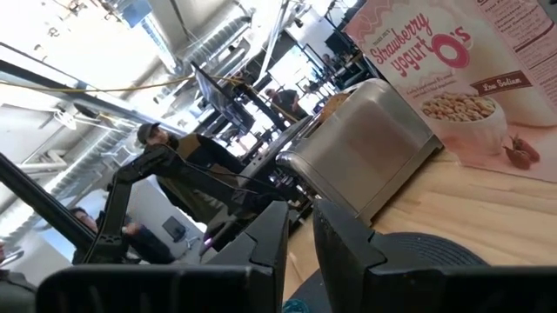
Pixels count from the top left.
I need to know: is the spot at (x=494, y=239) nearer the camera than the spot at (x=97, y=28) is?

yes

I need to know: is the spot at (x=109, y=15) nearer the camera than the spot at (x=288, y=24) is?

yes

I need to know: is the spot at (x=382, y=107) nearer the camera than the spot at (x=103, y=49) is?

yes

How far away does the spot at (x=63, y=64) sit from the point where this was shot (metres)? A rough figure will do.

From the lens, the spot at (x=63, y=64) is about 2.9 m away.

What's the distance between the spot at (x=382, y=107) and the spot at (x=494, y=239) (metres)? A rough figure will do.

In the real scene, the spot at (x=382, y=107) and the spot at (x=494, y=239) are separated by 0.3 m, point to point.

